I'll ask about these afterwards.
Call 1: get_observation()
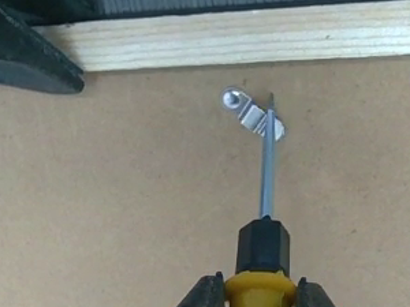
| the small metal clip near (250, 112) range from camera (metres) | 0.185 |
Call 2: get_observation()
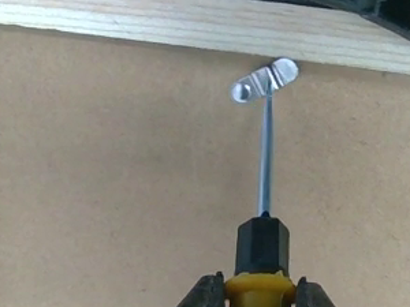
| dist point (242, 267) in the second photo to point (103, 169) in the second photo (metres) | 0.082 |
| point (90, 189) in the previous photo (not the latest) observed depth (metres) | 0.212 |
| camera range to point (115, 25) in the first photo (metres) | 0.181 |
